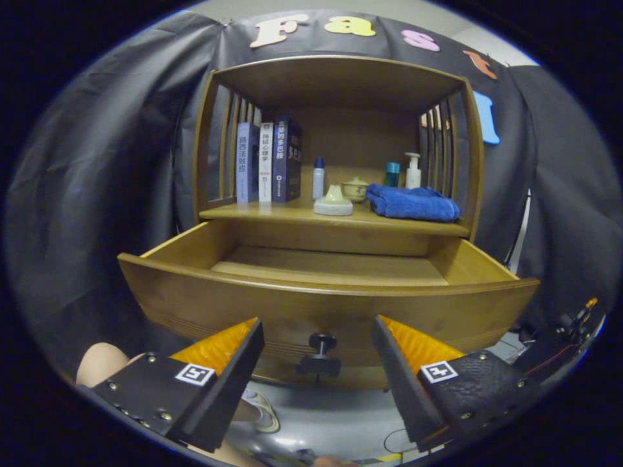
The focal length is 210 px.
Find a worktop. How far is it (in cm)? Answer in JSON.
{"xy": [289, 213], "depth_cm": 39.8}
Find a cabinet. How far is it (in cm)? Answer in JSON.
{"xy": [335, 84], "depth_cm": 39.3}
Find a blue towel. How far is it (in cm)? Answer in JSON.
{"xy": [413, 202], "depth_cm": 36.5}
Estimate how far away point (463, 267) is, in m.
0.322
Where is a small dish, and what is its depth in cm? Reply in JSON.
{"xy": [333, 202], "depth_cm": 37.6}
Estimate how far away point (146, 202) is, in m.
0.551
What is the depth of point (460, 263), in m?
0.335
